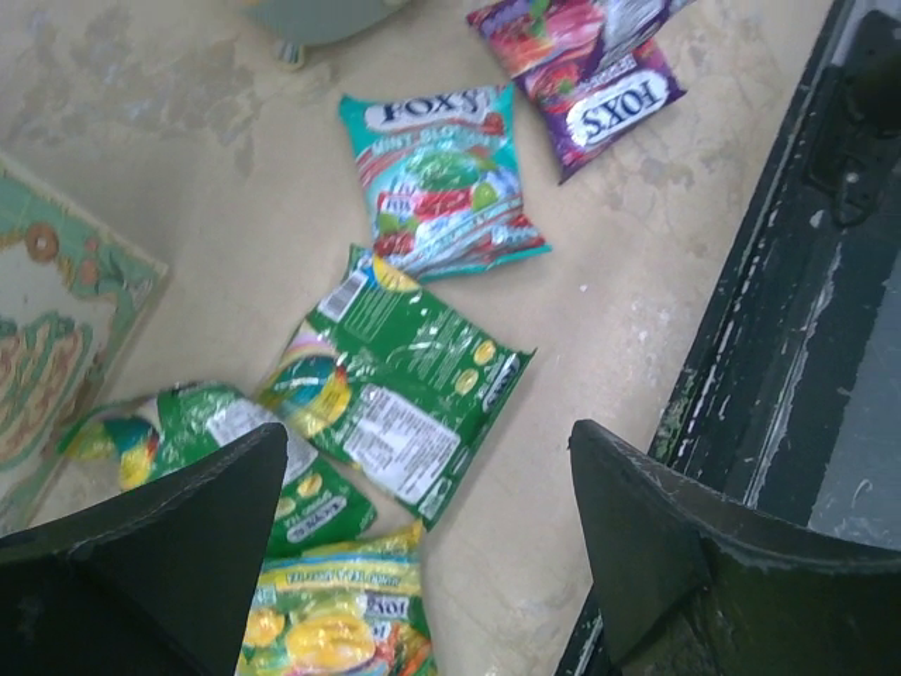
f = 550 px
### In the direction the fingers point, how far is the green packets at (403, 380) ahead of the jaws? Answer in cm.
14.5

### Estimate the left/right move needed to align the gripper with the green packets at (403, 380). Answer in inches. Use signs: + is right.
-1.1

